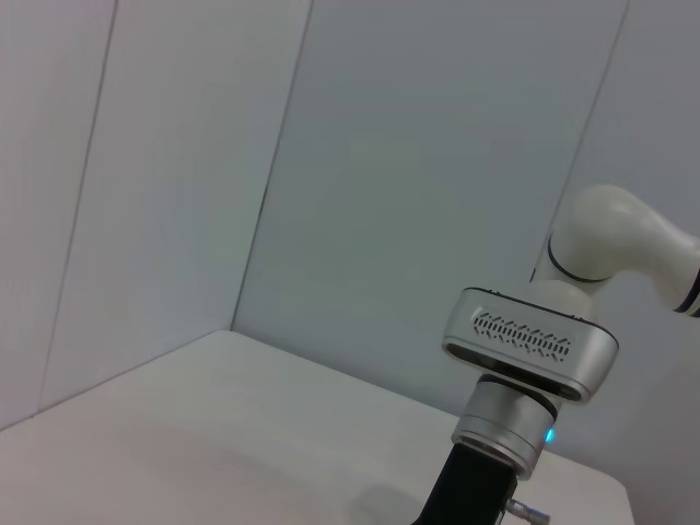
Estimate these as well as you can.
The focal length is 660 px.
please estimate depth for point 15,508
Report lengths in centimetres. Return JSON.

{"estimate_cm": 50.6}

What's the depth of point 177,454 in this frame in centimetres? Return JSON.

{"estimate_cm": 63.9}

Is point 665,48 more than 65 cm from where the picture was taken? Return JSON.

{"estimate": true}

